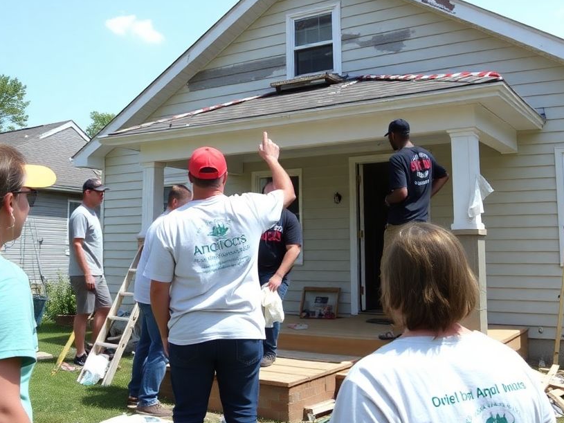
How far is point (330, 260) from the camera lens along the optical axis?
30.7ft

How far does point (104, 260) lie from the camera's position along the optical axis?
11.2 m

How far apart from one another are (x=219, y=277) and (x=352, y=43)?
7.31m

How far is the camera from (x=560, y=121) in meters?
7.78

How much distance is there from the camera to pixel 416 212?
17.9ft

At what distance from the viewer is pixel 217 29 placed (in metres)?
9.96

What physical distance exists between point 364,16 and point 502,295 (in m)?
4.59

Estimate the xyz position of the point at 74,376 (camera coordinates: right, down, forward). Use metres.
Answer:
(-2.31, 1.84, 6.54)

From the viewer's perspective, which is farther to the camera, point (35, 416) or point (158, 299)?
point (35, 416)

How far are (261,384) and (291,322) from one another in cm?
329

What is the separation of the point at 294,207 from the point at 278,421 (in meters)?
5.05

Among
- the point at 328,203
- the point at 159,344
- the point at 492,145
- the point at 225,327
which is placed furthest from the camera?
the point at 328,203

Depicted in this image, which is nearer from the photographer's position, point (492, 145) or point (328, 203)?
point (492, 145)

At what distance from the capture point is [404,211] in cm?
543

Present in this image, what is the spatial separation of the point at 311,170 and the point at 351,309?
2.24 metres

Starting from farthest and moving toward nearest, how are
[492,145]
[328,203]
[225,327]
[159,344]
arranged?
[328,203] > [492,145] > [159,344] > [225,327]

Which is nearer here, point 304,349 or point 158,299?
point 158,299

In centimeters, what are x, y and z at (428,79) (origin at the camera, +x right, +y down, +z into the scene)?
(178, -162, 745)

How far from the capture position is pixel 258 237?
302cm

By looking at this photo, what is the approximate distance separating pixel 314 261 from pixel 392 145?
423 cm

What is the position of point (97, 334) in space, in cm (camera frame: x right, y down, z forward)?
(-218, 146, 696)

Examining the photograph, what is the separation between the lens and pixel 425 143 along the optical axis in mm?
8427

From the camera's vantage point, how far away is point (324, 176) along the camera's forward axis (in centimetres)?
948
